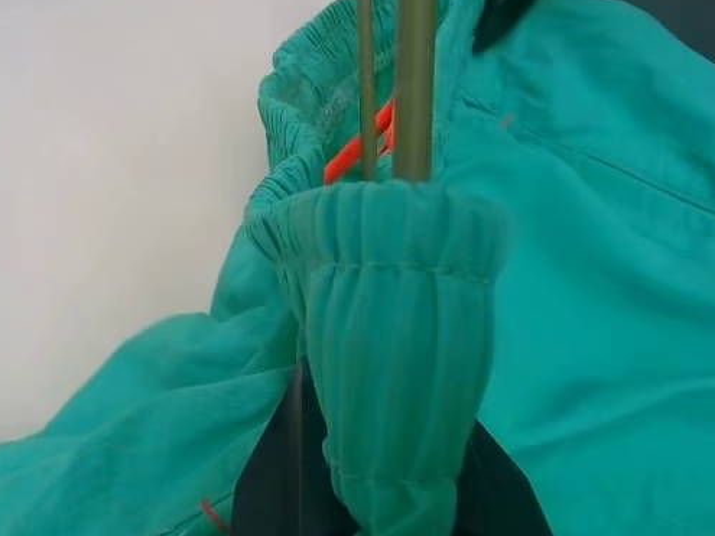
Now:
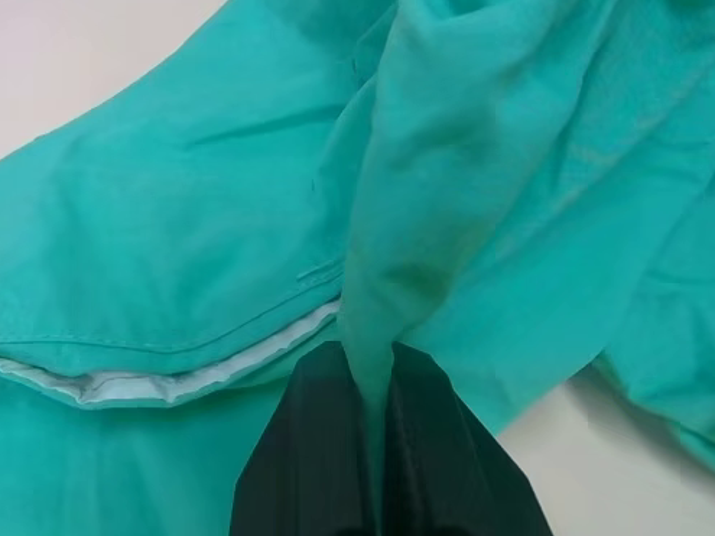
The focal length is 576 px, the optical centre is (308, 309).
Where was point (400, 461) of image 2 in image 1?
on the gripper
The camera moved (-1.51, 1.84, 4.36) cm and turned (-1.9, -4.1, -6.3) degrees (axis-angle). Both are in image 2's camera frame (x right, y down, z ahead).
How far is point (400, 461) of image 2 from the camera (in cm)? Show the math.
In image 1: it moves with the camera, so can't triangulate
Estimated depth ≈ 6.9 cm
